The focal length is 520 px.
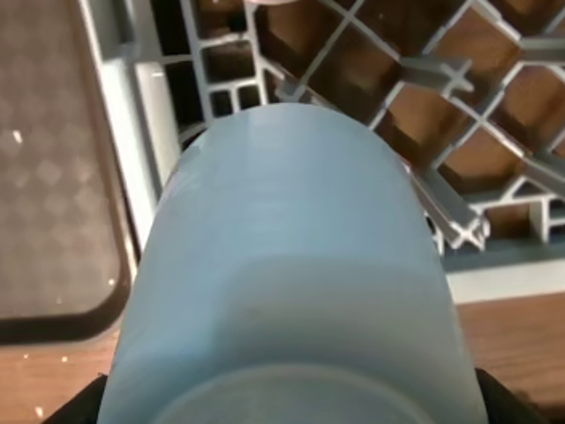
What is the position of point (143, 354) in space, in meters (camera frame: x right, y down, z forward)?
(-0.019, 0.019, 0.070)

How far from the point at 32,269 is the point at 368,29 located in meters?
0.222

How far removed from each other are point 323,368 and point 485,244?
0.225 m

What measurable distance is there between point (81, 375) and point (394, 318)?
299 mm

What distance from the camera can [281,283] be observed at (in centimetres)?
7.0

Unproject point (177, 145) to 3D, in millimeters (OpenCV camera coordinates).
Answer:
(-42, -27, 210)

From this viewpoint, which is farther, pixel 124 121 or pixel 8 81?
pixel 8 81

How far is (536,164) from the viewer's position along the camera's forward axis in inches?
9.52

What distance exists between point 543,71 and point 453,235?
0.382 ft

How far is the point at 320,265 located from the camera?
7.3cm

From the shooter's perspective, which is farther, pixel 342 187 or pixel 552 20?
pixel 552 20

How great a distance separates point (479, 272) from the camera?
251mm

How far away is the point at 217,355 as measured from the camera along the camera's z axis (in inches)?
2.53

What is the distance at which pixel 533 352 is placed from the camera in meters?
0.297

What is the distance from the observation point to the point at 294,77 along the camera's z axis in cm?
25.1

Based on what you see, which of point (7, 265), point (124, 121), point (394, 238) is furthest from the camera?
point (7, 265)

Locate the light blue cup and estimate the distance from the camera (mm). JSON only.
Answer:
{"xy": [289, 262], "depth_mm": 73}

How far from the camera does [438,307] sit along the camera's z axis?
7.9 cm
